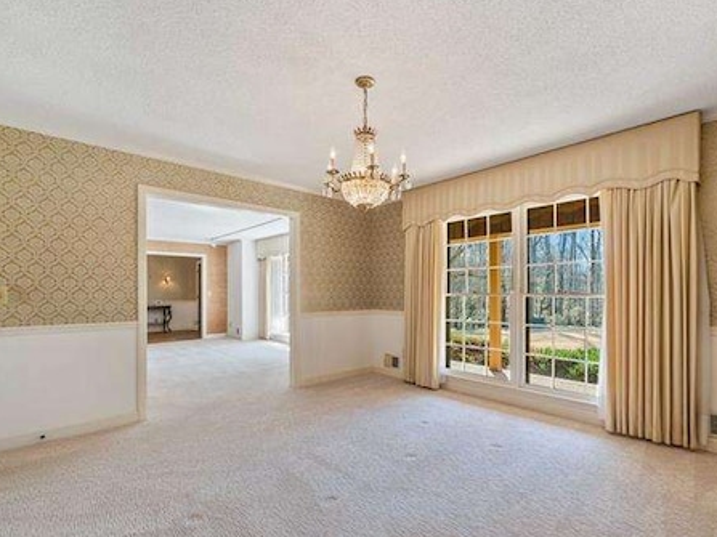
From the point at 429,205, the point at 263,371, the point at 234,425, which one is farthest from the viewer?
the point at 263,371

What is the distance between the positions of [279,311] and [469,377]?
622cm

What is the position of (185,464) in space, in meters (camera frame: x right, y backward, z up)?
(-1.25, -2.75, -1.42)

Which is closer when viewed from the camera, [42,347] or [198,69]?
[198,69]

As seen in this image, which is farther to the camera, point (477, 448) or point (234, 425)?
point (234, 425)

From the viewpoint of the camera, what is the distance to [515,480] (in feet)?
8.05

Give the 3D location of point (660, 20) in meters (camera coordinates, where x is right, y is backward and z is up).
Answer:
(1.52, -2.00, 1.24)

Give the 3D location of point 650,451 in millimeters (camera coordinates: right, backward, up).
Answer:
(2257, -2849, -1418)

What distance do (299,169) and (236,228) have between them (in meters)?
4.75

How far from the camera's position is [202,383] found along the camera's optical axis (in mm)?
5154

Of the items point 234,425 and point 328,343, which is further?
point 328,343

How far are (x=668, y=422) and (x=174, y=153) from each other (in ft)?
16.2

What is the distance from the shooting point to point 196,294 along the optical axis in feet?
41.2

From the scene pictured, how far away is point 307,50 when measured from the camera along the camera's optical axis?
89.1 inches

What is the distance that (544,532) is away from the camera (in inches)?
74.8

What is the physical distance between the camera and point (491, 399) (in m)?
4.25

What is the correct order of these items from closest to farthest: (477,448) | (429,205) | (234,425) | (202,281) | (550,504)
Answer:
(550,504)
(477,448)
(234,425)
(429,205)
(202,281)

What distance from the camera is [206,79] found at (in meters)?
2.59

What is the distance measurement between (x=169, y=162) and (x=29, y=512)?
10.2 feet

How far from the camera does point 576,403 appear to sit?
3600mm

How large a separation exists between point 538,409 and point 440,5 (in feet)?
11.9

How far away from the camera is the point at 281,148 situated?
12.4 ft

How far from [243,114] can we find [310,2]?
4.41 feet
